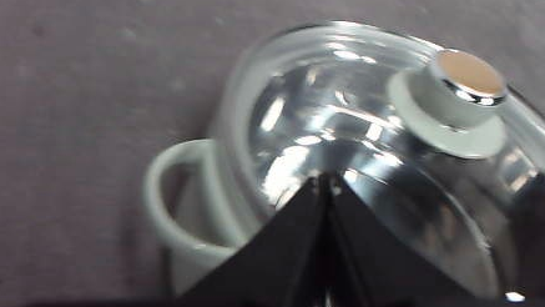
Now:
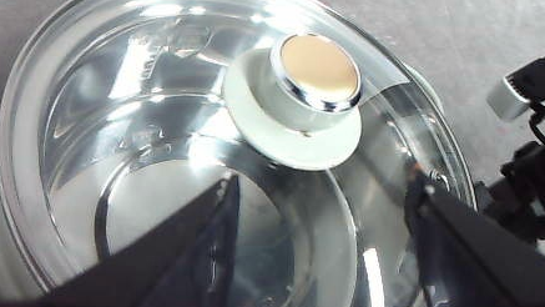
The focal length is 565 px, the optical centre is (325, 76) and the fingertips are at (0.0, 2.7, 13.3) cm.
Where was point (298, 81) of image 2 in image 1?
[451, 80]
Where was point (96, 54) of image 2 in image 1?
[294, 80]
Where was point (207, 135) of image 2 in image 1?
[362, 172]
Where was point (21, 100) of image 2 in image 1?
[241, 87]
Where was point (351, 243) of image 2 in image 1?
[485, 261]
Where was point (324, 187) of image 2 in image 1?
[456, 217]
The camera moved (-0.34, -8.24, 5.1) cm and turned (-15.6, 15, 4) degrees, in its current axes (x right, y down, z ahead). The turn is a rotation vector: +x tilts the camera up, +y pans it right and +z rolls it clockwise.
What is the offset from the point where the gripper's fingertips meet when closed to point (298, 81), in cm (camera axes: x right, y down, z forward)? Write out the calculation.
Same point in image 1: (451, 80)
Lens distortion: small
With the camera's turn undone = (451, 80) rotated by (15.6, -15, -4) degrees = (297, -80)
Disparity in y = -80 - 81 = -161 px
Pixels from centre = -80 - 76 = -156 px
Depth = (focal length * move down - pixels from centre * move ahead) / disparity = (565 * (-8.24) - (-156) * 5.1) / (-161) = (-4655.6 - (-795.6)) / (-161) = -3860 / (-161) = 24.0 cm
Right of the camera = (x - centre x) * depth / focal length = (298 - 325) * 24.0 / 565 = -1.1 cm
Down from the camera = (y - centre y) * depth / focal length = (81 - 76) * 24.0 / 565 = 0.2 cm
From the fingertips = (right, down, depth) - fingertips = (-1.1, 0.2, 24.0) - (0.0, 2.7, 13.3) = (-1.1, -2.5, 10.7) cm
If I closed now, would that point be between the fingertips? no
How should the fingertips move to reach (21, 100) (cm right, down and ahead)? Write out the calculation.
Same point in image 1: (241, 87)
Lens distortion: small
With the camera's turn undone = (241, 87) rotated by (15.6, -15, -4) degrees = (69, -64)
Disparity in y = -64 - 100 = -164 px
Pixels from centre = -64 - 76 = -140 px
Depth = (focal length * move down - pixels from centre * move ahead) / disparity = (565 * (-8.24) - (-140) * 5.1) / (-164) = (-4655.6 - (-714)) / (-164) = -3941.6 / (-164) = 24.0 cm
Right of the camera ≈ -12.7 cm
Down from the camera ≈ 1.0 cm
From the fingertips = (right, down, depth) - fingertips = (-12.7, 1.0, 24.0) - (0.0, 2.7, 13.3) = (-12.7, -1.7, 10.7) cm
If I closed now, would that point be between the fingertips? no
